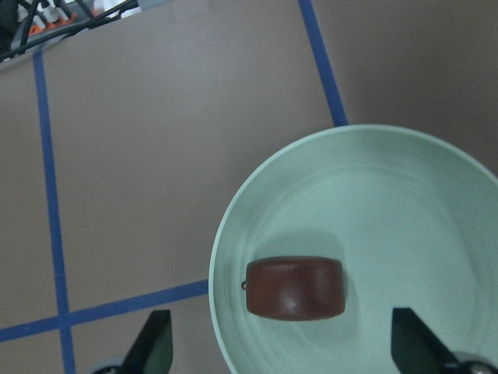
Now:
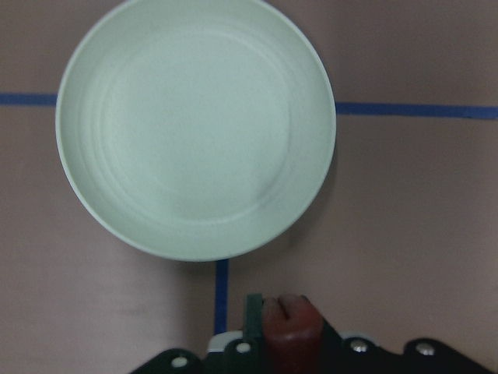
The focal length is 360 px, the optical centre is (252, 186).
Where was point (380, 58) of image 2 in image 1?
out of view
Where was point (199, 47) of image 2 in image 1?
[332, 189]
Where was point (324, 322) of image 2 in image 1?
on the gripper
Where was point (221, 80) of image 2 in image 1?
[365, 216]
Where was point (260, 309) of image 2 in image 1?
on the gripper
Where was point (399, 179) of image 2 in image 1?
out of view
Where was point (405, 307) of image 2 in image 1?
out of view
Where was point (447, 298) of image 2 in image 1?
out of view
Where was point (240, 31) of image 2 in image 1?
[373, 160]
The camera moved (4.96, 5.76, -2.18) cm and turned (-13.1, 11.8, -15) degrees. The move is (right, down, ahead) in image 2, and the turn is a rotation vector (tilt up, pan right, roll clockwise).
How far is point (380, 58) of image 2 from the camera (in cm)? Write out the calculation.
Match in image 1: out of view, so can't triangulate
Depth by eye ~ 28.8 cm
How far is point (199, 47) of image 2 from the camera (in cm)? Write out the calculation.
Match in image 1: (332, 189)
Lens distortion: small
Without the rotation = (332, 189) rotated by (13.1, -11.8, 15) degrees = (265, 118)
Disparity in y = 118 - 47 = 71 px
Pixels from centre = 118 - 186 = -68 px
Depth = (focal length * move down - pixels from centre * move ahead) / disparity = (360 * 5.76 - (-68) * (-2.18)) / 71 = (2073.6 - 148.24) / 71 = 1925.36 / 71 = 27.1 cm
